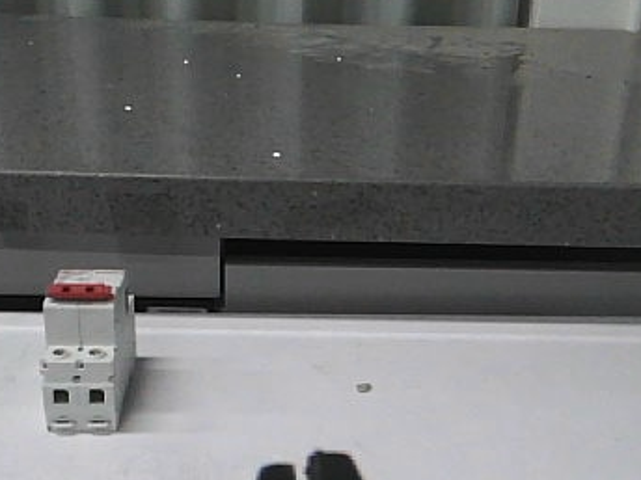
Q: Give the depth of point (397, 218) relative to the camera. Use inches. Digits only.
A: 21.8
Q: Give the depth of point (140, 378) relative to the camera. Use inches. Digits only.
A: 20.2
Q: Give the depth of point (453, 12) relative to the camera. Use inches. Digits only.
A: 43.2
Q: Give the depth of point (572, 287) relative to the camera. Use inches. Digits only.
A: 23.6
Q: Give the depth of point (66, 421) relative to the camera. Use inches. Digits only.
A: 18.0
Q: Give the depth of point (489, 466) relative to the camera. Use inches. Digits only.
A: 17.7
